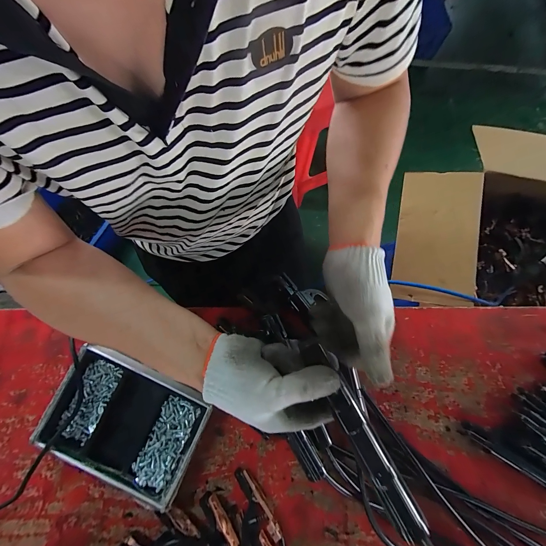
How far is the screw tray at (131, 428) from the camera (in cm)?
40.4
